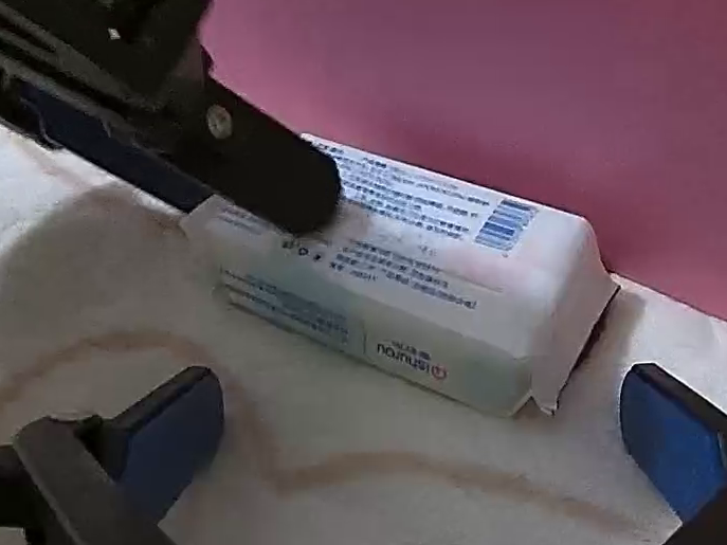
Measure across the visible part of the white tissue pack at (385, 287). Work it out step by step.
Physical size ≈ 4.3 cm
Endpoints: (355, 359), (433, 173)
Apparent size = √((433 - 355)² + (359 - 173)²) = 202 px
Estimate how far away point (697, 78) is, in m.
0.14
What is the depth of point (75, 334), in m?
0.16
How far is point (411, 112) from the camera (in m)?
0.18
